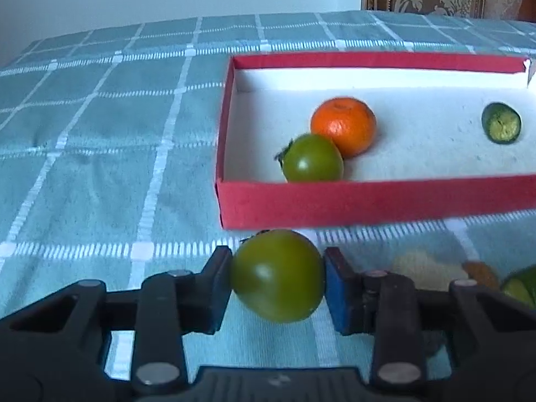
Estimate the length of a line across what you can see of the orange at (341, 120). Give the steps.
Real span ≈ 4.2 cm
Opposite edges: (321, 104), (371, 144)
Span in pixels = √((371 − 321)² + (144 − 104)²) = 64 px
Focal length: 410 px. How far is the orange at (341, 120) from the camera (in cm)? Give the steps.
Depth = focal length × real span / span in pixels = 410 × 4.2 / 64 = 26.9 cm
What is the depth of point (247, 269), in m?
0.13
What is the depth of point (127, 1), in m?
0.76
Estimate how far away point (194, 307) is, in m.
0.10
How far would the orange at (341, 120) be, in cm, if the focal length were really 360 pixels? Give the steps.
Depth = focal length × real span / span in pixels = 360 × 4.2 / 64 = 23.6 cm
